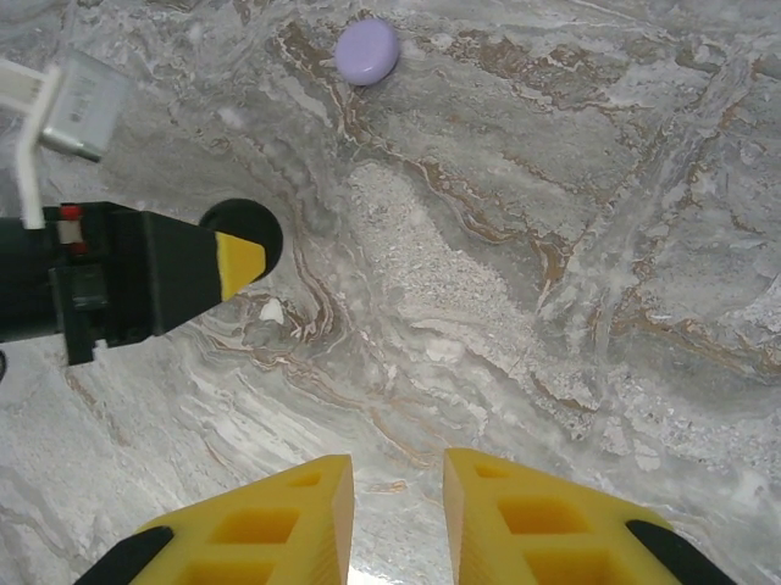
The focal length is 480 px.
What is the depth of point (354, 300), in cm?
33.1
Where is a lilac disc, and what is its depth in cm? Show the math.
Location: (367, 48)
Edge pixels: (343, 75), (390, 28)
Apparent span = sqrt((390 - 343)^2 + (75 - 28)^2) = 66 px
Physical span: about 4.8 cm
Depth = focal length * physical span / apparent span = 480 * 4.8 / 66 = 34.9 cm
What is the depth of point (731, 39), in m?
0.278
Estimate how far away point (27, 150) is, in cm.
19.0
